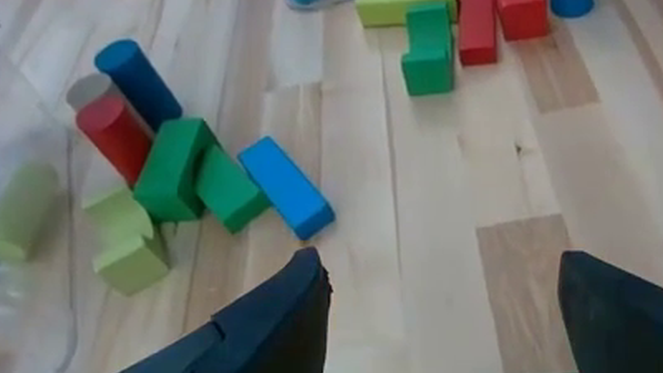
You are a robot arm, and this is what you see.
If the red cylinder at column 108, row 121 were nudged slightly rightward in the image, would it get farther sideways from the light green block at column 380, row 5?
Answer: no
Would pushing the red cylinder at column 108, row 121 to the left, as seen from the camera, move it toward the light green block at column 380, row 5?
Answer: no
